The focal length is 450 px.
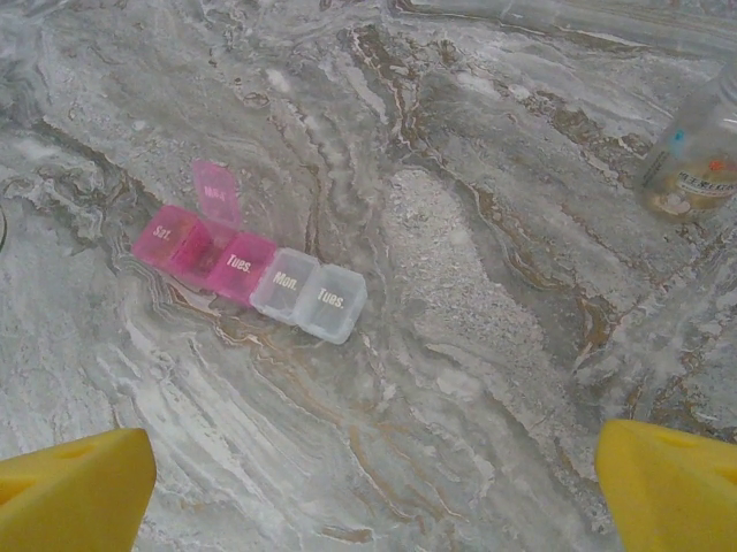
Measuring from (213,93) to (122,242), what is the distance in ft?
0.467

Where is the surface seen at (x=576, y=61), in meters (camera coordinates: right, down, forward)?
(0.159, -0.166, 0.343)

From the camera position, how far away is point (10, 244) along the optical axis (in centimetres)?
30.8

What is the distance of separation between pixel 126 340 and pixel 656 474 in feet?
0.903

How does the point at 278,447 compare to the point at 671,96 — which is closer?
the point at 278,447

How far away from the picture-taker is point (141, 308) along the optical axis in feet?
0.912

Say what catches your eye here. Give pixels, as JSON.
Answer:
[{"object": "small clear vial", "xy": [691, 161]}, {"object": "pink-and-clear strip pill case", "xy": [248, 268]}]

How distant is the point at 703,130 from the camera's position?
225 millimetres

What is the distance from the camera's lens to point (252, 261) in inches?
10.23

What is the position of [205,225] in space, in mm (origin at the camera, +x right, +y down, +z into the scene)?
(-102, -31, 279)

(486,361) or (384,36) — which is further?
(384,36)

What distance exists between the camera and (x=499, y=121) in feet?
1.057

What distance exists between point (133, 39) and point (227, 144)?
168 millimetres

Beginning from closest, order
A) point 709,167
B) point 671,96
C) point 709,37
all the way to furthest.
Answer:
point 709,167 → point 671,96 → point 709,37

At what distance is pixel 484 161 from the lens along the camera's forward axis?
308 millimetres

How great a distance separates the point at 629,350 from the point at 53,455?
25.8 centimetres

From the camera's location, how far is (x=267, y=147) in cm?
32.8

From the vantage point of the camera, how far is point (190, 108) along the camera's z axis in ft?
1.157
